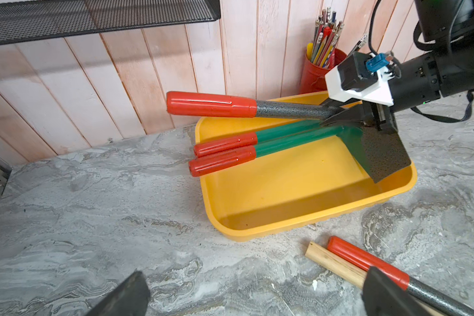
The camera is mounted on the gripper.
which direction in depth does the speckled grey shaft at pixel (270,109) travel to get to the storage box at pixel (301,185): farther from the camera or closer to it?
(A) farther
(B) closer
Answer: (A)
Is the perpendicular distance from the speckled grey shaft at pixel (270,109) to the gripper's pointing axis greater than 0.86 cm?
(A) No
(B) Yes
Answer: (B)
is the storage box at pixel (301,185) right of your jaws?
(A) Yes
(B) No
Answer: (A)
The storage box at pixel (301,185) won't move. To reach it, does the speckled grey shaft at pixel (270,109) go up or down in the image?
(A) up
(B) down
Answer: (B)
